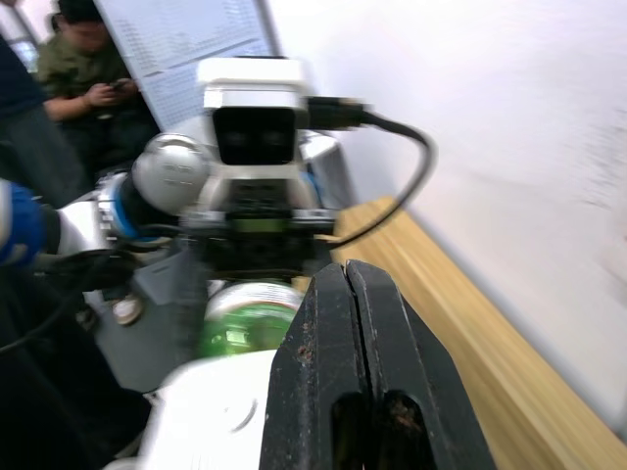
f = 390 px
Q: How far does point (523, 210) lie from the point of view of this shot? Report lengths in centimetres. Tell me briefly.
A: The depth is 36.4 cm.
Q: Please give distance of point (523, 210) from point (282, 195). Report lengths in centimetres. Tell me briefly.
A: Close to 28.2 cm.
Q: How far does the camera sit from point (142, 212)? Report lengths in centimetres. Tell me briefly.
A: Its depth is about 30.6 cm.
